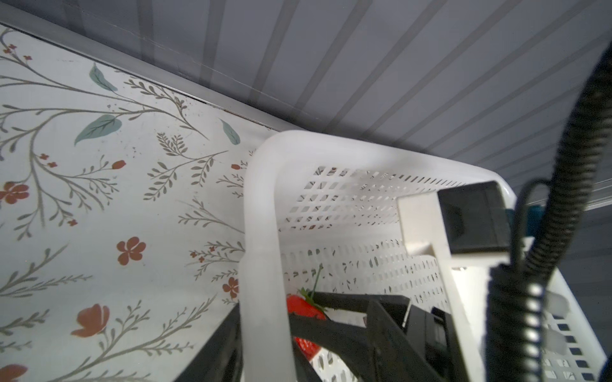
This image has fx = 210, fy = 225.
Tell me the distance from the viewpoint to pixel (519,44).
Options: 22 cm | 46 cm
22 cm
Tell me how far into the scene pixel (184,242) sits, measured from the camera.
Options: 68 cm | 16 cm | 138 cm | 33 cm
16 cm
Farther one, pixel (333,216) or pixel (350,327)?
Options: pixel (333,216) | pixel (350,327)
pixel (333,216)
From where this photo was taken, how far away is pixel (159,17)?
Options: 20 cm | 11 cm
20 cm
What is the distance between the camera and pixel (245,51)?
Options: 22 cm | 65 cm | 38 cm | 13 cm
22 cm
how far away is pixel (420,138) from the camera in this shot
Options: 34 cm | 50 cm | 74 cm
34 cm
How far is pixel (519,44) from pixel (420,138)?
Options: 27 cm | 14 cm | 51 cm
14 cm
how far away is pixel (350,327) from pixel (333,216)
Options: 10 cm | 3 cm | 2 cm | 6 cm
10 cm
